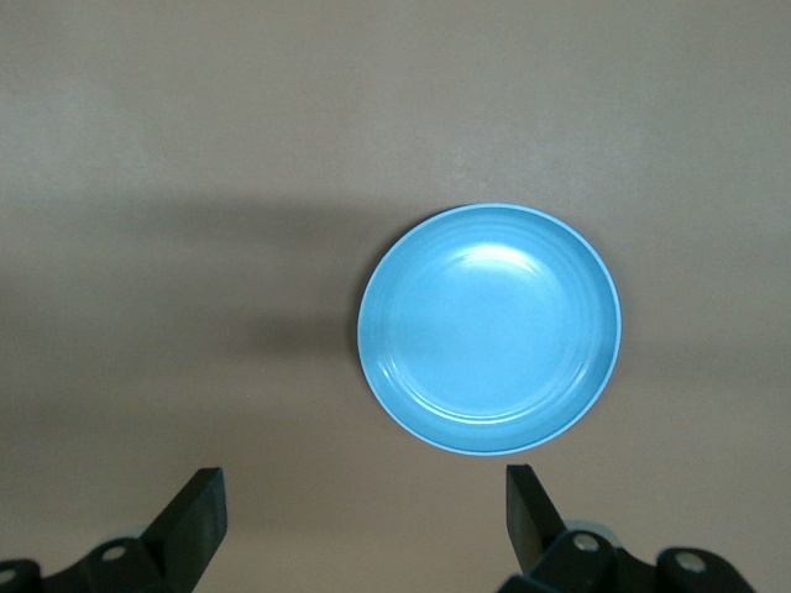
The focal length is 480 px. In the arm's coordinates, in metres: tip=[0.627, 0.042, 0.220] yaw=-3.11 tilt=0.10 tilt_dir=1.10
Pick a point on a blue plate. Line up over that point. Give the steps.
Blue plate: pixel (491, 329)
Going straight down, the gripper lands at: (394, 320)
Offset right in the picture ≈ 0.075 m
Offset up in the picture ≈ -0.007 m
Picture right, in the arm's axes = (cos(yaw), sin(yaw)) = (cos(-3.11), sin(-3.11)) = (-1.000, -0.032)
Picture up, in the arm's axes = (-sin(yaw), cos(yaw)) = (0.032, -1.000)
Move = offset right · picture right + offset up · picture up = 0.075 · (-1.000, -0.032) + (-0.007) · (0.032, -1.000) = (-0.075, 0.005) m
Target = tip + move = (0.627, 0.042) + (-0.075, 0.005) = (0.552, 0.047) m
Distance to move = √((-0.075)² + 0.005²) = 0.075 m
Lined up before moving (within 0.02 m)? 0.075 ≥ 0.02, so no
